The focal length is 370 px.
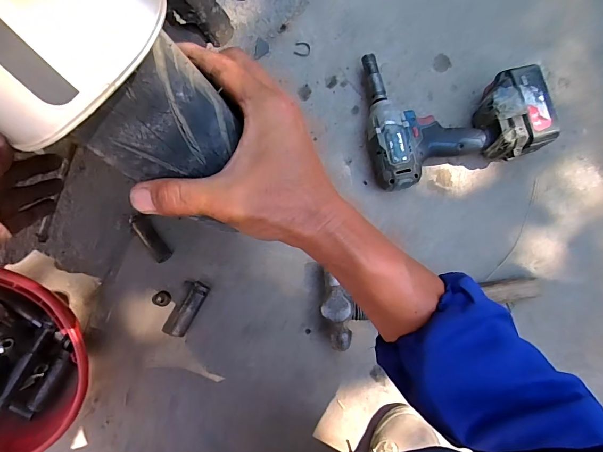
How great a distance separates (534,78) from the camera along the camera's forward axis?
1.599 feet

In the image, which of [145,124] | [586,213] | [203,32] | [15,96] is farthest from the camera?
[586,213]

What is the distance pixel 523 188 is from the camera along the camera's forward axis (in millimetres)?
547

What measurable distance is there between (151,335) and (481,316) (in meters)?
0.452

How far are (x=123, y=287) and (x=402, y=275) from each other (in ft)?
1.476

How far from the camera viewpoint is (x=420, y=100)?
1.866 ft

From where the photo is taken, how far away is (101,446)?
522 millimetres

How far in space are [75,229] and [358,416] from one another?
493 millimetres

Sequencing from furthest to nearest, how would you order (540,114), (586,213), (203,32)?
(586,213) > (540,114) > (203,32)

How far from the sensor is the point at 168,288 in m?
0.552

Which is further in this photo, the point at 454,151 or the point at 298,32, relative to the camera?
the point at 298,32

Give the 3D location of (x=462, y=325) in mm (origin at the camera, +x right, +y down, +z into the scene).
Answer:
(106, 66, 244)

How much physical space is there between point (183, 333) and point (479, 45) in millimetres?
617

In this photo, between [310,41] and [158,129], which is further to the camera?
[310,41]

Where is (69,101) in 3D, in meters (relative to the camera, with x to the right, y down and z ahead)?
(-0.100, -0.054, 0.161)

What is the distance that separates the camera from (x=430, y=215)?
549 mm

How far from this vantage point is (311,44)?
0.578 meters

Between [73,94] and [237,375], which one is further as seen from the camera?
[237,375]

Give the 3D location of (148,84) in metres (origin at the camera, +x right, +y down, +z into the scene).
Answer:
(-0.080, -0.074, 0.195)

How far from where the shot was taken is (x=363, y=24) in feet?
1.929

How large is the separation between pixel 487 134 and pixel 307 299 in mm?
338

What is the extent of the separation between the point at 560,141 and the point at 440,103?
0.597ft

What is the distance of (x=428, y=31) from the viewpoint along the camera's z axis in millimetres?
588
